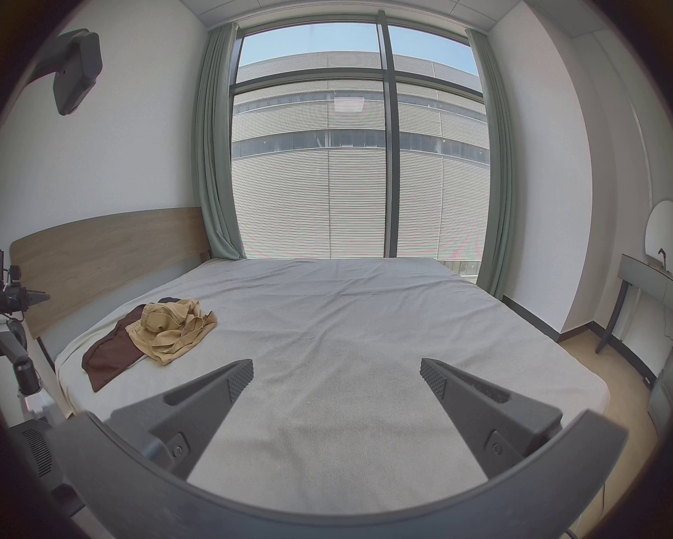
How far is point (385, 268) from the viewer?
3.853 ft

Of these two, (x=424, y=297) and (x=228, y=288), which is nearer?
(x=424, y=297)

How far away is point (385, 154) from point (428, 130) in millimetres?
432

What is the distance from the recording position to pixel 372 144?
1.34 metres

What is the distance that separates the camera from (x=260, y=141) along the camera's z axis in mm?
1295

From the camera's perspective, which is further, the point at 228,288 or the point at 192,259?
the point at 192,259

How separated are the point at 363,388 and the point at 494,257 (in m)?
1.69

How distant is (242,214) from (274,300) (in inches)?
42.51

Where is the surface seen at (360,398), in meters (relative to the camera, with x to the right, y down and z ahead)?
(0.050, 0.269, 0.330)

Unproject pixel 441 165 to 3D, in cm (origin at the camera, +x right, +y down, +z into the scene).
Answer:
(88.2, -87.4, 126.1)

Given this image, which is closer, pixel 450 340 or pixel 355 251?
pixel 450 340

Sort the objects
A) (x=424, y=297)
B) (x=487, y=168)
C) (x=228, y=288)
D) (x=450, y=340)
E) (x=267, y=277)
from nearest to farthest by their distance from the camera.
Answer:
1. (x=450, y=340)
2. (x=424, y=297)
3. (x=228, y=288)
4. (x=267, y=277)
5. (x=487, y=168)

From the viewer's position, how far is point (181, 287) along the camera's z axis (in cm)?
85.8

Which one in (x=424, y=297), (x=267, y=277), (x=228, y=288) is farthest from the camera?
(x=267, y=277)

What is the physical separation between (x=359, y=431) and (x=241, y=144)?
76.30 inches

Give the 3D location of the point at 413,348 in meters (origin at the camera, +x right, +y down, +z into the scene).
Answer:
(0.219, 0.221, 0.465)

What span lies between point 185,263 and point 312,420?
146.6cm

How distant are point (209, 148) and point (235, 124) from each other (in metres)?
0.37

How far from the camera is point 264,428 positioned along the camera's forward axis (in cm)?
26.0

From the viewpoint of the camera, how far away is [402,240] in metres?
1.46

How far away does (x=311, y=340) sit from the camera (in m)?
0.52

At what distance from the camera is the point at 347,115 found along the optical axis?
1260 millimetres

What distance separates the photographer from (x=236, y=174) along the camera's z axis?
135.8 cm
